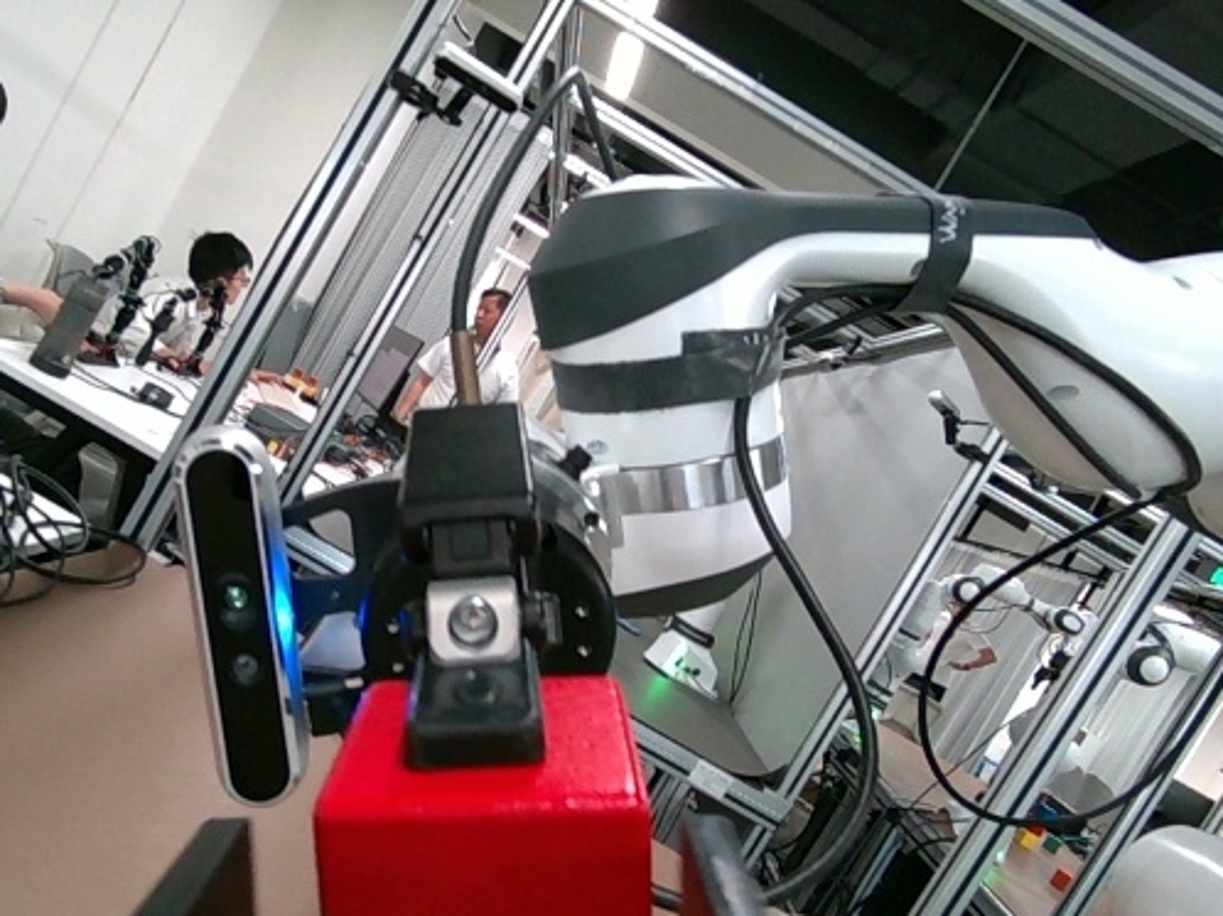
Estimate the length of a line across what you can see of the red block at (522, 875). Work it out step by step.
True size ≈ 5.2 cm
Edge pixels: (320, 875), (649, 875)
Apparent size = 649 - 320 = 329 px
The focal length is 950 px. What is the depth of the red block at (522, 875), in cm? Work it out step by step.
Depth = focal length · true size / apparent size = 950 · 5.2 / 329 = 15.0 cm
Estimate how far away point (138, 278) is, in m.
2.44
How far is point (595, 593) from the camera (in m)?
0.25
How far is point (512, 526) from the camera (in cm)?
18.4
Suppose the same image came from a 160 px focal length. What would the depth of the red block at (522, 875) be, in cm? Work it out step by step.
Depth = focal length · true size / apparent size = 160 · 5.2 / 329 = 2.5 cm
